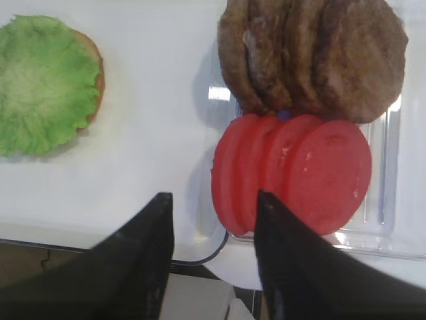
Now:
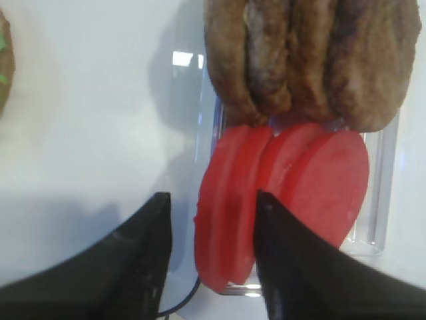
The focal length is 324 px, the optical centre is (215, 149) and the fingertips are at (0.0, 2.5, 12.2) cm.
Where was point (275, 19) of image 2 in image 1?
[263, 39]
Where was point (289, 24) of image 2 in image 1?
[282, 43]
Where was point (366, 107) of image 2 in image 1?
[349, 99]
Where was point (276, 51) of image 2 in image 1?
[266, 59]
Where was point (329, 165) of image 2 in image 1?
[325, 146]
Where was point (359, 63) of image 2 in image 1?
[336, 66]
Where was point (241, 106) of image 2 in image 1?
[248, 100]
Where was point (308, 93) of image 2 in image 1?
[301, 90]
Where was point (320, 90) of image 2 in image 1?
[310, 87]
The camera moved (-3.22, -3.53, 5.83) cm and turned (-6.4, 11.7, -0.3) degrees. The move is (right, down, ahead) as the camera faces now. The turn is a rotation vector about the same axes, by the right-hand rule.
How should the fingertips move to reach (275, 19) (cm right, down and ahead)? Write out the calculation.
Match in image 1: (263, 39)
Lens distortion: small
With the camera's turn undone = (263, 39) rotated by (6.4, -11.7, 0.3) degrees = (198, -2)
Shift in x = 198 - 275 = -77 px
Pixels from centre = 198 - 215 = -17 px
Depth = (focal length * move right - pixels from centre * move ahead) / shift = (324 * (-3.22) - (-17) * 5.83) / (-77) = (-1043.28 - (-99.11)) / (-77) = -944.17 / (-77) = 12.3 cm
Right of the camera = (x - centre x) * depth / focal length = (275 - 215) * 12.3 / 324 = 2.3 cm
Down from the camera = (y - centre y) * depth / focal length = (19 - 149) * 12.3 / 324 = -4.9 cm
From the fingertips = (right, down, depth) - fingertips = (2.3, -4.9, 12.3) - (0.0, 2.5, 12.2) = (2.3, -7.4, 0.1) cm
If I closed now, would that point be between the fingertips? no
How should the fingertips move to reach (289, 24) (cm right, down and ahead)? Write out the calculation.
Match in image 1: (282, 43)
Lens distortion: small
With the camera's turn undone = (282, 43) rotated by (6.4, -11.7, 0.3) degrees = (217, 4)
Shift in x = 217 - 289 = -72 px
Pixels from centre = 217 - 215 = 2 px
Depth = (focal length * move right - pixels from centre * move ahead) / shift = (324 * (-3.22) - 2 * 5.83) / (-72) = (-1043.28 - 11.66) / (-72) = -1054.94 / (-72) = 14.7 cm
Right of the camera = (x - centre x) * depth / focal length = (289 - 215) * 14.7 / 324 = 3.4 cm
Down from the camera = (y - centre y) * depth / focal length = (24 - 149) * 14.7 / 324 = -5.7 cm
From the fingertips = (right, down, depth) - fingertips = (3.4, -5.7, 14.7) - (0.0, 2.5, 12.2) = (3.4, -8.2, 2.5) cm
If I closed now, would that point be between the fingertips? no
